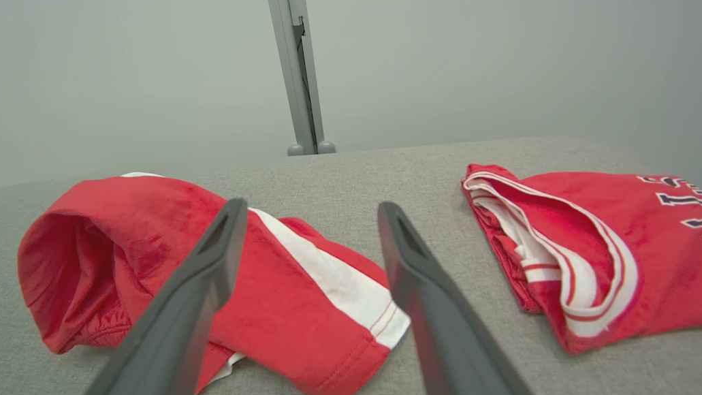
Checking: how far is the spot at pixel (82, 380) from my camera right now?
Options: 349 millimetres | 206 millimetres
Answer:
206 millimetres
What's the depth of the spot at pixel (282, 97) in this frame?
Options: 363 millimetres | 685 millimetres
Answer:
685 millimetres
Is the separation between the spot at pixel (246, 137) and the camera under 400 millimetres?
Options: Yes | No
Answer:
No
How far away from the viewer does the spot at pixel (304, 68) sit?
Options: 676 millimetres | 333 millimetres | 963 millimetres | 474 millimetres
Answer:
676 millimetres
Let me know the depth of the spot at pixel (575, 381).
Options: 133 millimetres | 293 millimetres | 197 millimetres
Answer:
197 millimetres
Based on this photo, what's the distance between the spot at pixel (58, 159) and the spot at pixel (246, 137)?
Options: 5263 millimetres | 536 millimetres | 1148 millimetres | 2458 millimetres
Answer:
536 millimetres
